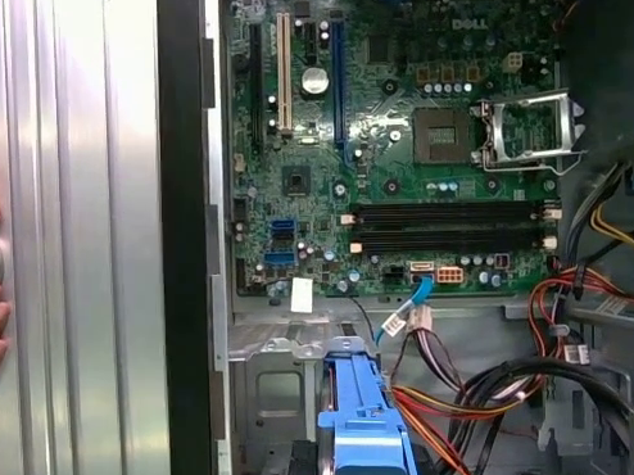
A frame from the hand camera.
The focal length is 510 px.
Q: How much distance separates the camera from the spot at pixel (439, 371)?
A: 35.6 cm.
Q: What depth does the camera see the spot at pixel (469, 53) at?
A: 38.7 cm.
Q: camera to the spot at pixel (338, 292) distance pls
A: 38.1 cm.
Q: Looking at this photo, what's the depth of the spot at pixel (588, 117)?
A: 35.4 cm.
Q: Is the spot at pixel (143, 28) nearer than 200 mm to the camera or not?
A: No.
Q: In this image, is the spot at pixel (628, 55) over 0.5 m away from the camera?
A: No.
